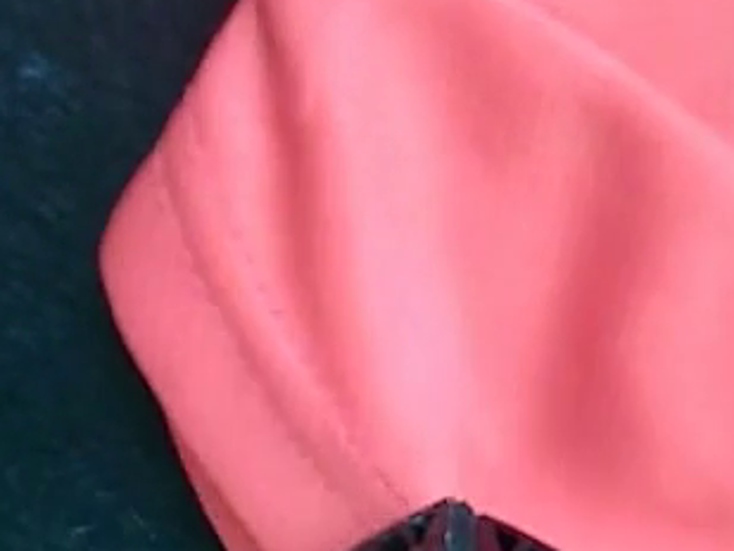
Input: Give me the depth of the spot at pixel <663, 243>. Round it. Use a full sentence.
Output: Along the camera's viewing axis, the spot at pixel <663, 243> is 12cm out.
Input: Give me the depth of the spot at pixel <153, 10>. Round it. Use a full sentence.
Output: Along the camera's viewing axis, the spot at pixel <153, 10> is 13cm out.
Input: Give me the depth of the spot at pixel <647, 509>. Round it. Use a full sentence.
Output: Along the camera's viewing axis, the spot at pixel <647, 509> is 13cm out.
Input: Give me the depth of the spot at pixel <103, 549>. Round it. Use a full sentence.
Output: Along the camera's viewing axis, the spot at pixel <103, 549> is 15cm out.
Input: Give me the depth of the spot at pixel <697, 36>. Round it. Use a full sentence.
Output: Along the camera's viewing axis, the spot at pixel <697, 36> is 12cm out.
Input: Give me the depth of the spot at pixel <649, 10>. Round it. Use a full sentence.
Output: Along the camera's viewing axis, the spot at pixel <649, 10> is 12cm out.
